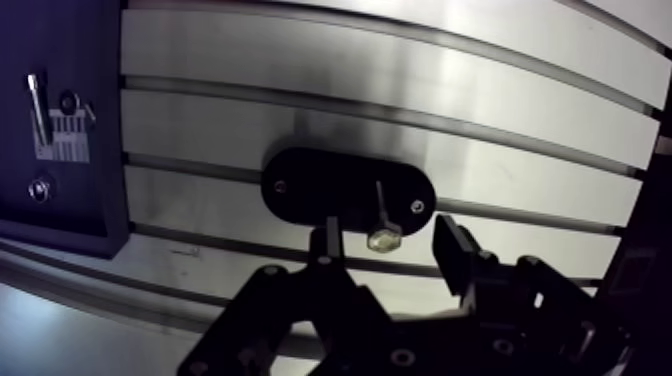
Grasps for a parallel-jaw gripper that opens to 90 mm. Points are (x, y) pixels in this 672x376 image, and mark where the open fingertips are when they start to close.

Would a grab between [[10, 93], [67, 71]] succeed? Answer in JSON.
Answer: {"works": true}

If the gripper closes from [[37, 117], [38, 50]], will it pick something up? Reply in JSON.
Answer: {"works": false, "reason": "finger_hits_object"}

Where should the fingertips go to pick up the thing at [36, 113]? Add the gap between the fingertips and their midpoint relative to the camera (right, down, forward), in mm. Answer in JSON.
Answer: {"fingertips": [[16, 87], [61, 81]], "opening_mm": 45, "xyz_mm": [-187, -71, 195]}

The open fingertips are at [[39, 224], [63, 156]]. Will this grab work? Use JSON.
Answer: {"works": false, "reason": "blocked"}

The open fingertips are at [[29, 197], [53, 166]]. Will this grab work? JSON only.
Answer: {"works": true}

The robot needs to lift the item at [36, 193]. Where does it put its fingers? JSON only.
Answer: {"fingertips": [[31, 174], [58, 200]]}

